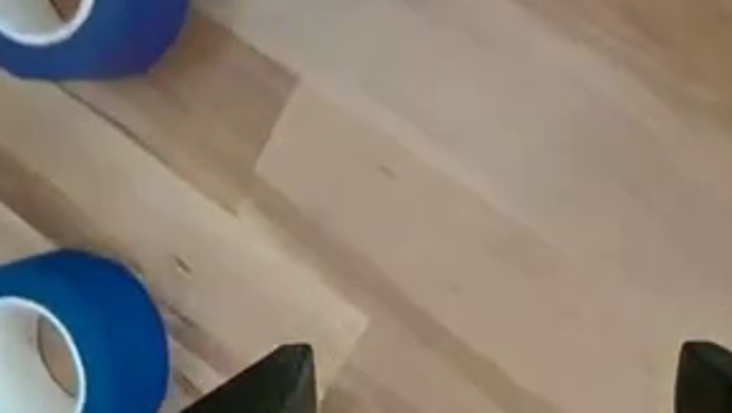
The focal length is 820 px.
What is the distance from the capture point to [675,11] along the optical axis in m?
0.176

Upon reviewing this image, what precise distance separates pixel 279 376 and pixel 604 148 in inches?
4.62

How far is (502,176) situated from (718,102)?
2.03 inches

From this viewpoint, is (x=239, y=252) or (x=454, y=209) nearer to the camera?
(x=454, y=209)

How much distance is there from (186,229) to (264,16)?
0.210 feet

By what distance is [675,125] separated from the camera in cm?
17.9

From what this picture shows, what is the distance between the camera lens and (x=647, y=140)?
182 millimetres

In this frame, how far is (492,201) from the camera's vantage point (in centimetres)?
19.9

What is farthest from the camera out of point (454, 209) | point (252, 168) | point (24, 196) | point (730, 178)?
point (24, 196)

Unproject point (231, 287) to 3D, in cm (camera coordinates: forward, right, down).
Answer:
(23.4, -3.7, 2.3)

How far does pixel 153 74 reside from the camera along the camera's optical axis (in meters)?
0.235

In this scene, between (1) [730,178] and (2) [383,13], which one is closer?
(1) [730,178]

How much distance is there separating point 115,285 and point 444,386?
0.100 meters

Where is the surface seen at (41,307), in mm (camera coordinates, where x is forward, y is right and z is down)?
(232, -89, 28)

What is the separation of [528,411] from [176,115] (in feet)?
0.409

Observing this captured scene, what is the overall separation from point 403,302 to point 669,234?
69mm

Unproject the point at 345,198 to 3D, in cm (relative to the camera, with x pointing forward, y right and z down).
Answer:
(21.6, -0.5, -0.2)

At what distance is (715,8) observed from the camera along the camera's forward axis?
0.173 m

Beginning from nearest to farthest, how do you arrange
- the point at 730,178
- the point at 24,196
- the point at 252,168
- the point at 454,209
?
1. the point at 730,178
2. the point at 454,209
3. the point at 252,168
4. the point at 24,196

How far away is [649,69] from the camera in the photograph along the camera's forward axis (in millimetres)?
180

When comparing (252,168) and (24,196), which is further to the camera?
(24,196)

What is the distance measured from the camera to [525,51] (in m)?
0.191

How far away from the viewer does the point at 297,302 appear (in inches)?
8.90
